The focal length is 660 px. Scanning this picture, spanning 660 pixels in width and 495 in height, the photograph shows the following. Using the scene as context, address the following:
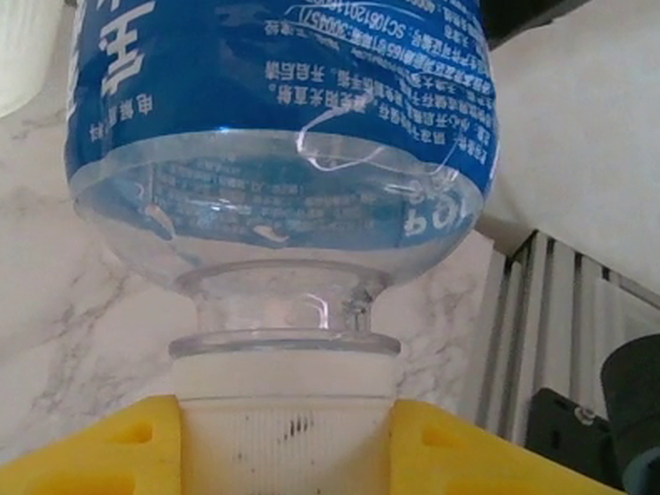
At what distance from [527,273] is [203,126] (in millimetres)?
579

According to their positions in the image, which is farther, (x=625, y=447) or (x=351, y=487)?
(x=625, y=447)

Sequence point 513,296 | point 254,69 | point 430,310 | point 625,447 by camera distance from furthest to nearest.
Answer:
1. point 513,296
2. point 430,310
3. point 625,447
4. point 254,69

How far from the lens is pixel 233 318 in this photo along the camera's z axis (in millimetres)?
86

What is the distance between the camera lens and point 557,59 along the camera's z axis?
1.866 ft

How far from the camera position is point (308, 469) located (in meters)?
0.081

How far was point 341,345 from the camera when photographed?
0.276 feet

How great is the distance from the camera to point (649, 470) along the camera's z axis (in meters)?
0.314

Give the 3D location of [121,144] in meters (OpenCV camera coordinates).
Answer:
(-0.025, -0.012, 0.077)

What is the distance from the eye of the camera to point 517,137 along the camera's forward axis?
2.025ft

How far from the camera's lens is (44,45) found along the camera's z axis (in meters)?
0.463

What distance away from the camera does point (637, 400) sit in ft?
1.082

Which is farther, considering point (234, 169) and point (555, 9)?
point (555, 9)

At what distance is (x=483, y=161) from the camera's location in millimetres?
90

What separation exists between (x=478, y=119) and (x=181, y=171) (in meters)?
0.040

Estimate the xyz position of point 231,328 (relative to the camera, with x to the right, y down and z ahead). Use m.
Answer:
(-0.013, 0.011, 0.086)

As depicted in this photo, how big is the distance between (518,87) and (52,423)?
0.470 m

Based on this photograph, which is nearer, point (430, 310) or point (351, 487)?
point (351, 487)

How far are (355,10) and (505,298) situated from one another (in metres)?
0.524

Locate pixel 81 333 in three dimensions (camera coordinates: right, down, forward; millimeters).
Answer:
(-141, 49, 362)

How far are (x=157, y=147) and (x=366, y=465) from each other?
47mm

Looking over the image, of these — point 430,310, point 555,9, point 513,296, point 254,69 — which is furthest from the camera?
point 513,296

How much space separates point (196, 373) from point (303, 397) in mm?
14
